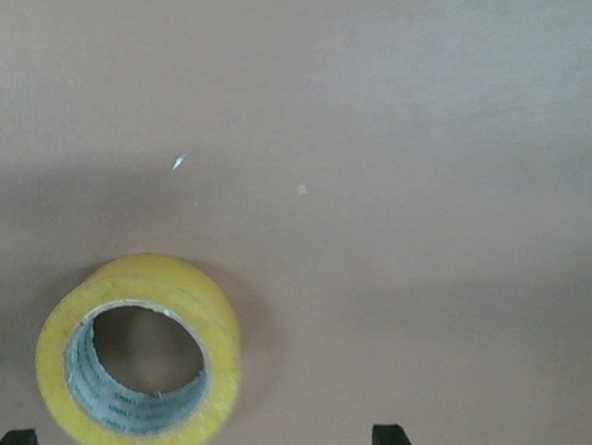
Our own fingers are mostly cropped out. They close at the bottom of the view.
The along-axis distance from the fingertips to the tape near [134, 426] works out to 14 centimetres.
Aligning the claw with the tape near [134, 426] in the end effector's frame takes 5 centimetres to the left and 7 centimetres down.
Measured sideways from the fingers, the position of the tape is 5 centimetres to the left.
